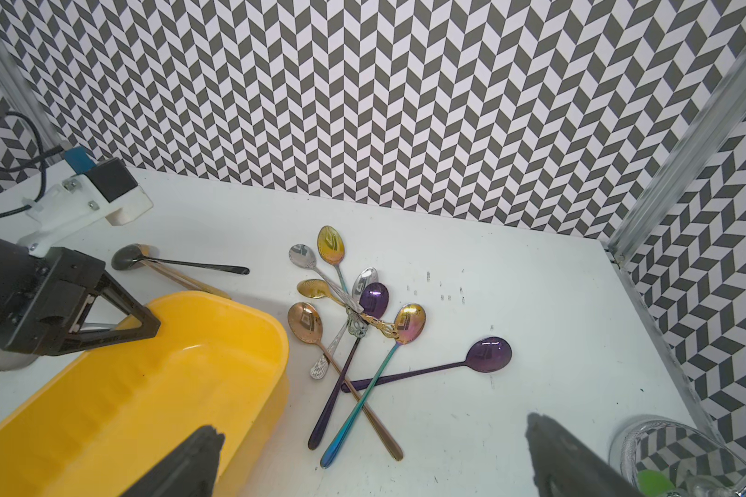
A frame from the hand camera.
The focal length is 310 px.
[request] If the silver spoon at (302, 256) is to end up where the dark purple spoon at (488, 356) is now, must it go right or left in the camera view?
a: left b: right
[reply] b
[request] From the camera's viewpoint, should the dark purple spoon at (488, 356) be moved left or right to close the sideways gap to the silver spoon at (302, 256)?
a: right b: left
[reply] b
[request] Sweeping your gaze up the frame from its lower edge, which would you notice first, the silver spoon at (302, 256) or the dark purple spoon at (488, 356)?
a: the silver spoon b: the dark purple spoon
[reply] b
